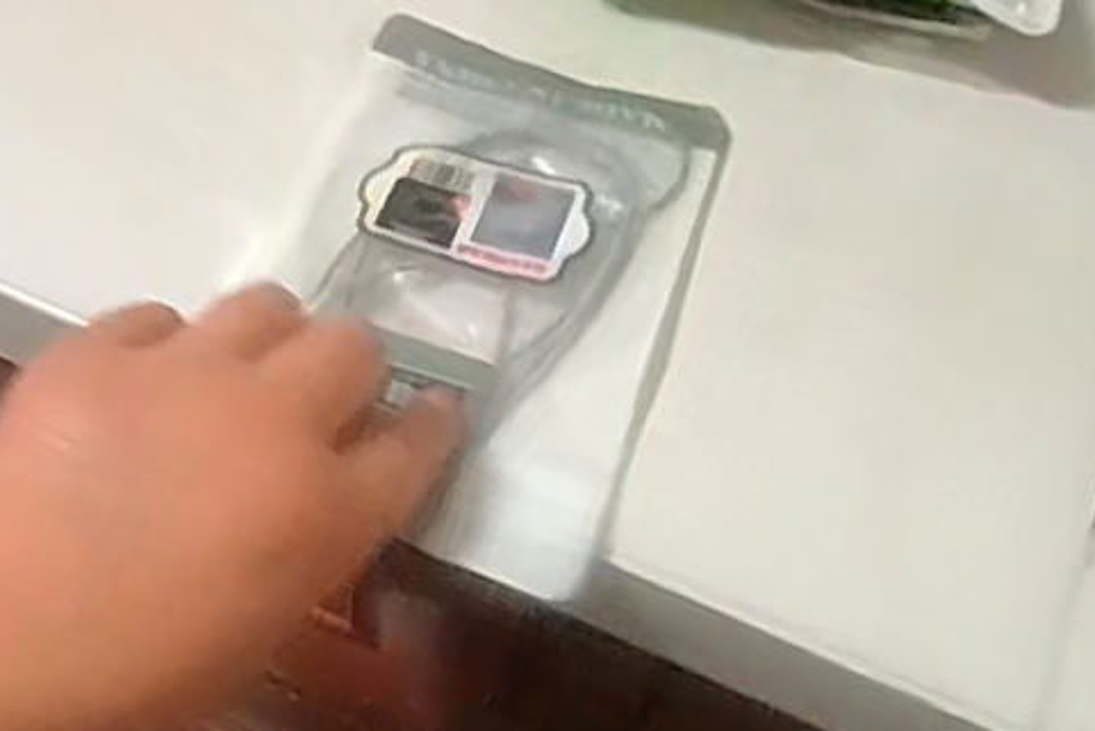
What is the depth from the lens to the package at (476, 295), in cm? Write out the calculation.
Opposite edges: (603, 86), (443, 563)
Real size across the view ≈ 16.0 cm
Size in the image = sqrt((603 - 443)^2 + (563 - 86)^2) = 503 px
Focal length ≈ 1280 px
Depth = focal length * real size / size in the image = 1280 * 16.0 / 503 = 40.7 cm
